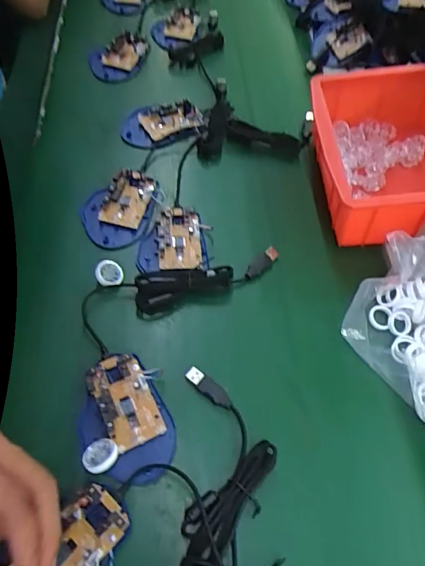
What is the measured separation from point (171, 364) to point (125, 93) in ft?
1.412

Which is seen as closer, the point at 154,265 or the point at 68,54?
the point at 154,265

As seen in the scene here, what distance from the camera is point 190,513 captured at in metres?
0.331

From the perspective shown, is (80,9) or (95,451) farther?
(80,9)

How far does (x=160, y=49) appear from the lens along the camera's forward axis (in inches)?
27.89

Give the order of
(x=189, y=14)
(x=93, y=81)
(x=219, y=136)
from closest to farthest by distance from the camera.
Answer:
(x=219, y=136)
(x=93, y=81)
(x=189, y=14)

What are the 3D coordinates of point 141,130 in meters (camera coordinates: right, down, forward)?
(-0.095, -0.205, 0.585)

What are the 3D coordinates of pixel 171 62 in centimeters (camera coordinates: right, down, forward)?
(-6.4, -34.7, 68.9)

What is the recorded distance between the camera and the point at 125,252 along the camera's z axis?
0.472 metres

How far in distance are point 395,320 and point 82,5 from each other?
77.2cm

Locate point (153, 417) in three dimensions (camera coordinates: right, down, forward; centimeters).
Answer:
(-5.0, 11.4, 37.1)

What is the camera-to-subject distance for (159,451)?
1.201ft

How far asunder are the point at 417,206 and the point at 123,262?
0.303m

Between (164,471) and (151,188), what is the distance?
1.020 feet

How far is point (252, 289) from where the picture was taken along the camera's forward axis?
462mm

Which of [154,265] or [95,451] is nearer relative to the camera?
[95,451]

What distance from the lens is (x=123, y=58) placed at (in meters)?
0.663

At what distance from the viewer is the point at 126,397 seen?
14.89 inches

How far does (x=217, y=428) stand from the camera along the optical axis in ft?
1.245

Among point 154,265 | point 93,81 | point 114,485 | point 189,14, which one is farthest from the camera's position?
point 189,14

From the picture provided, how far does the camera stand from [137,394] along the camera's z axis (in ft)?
1.248

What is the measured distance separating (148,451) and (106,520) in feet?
0.195

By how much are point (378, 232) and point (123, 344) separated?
11.40 inches
